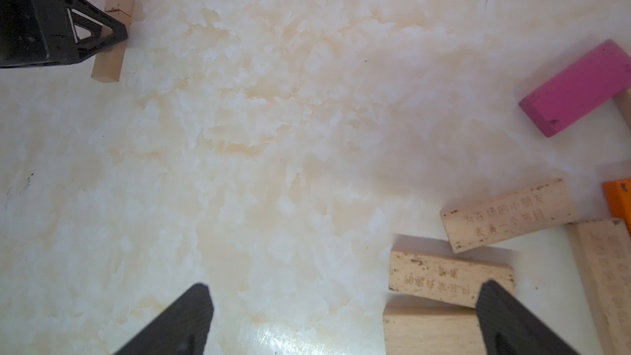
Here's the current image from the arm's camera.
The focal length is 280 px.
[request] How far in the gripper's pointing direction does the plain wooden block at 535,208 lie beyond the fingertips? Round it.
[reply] 7 centimeters
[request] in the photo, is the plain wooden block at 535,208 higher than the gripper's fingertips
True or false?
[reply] true
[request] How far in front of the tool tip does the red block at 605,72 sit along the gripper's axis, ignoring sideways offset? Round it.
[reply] 11 centimeters
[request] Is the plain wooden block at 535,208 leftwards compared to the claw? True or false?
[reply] false
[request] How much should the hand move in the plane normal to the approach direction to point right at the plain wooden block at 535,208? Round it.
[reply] 12 centimeters right, 2 centimeters down
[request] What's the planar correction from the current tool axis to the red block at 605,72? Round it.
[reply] 17 centimeters right, 5 centimeters up
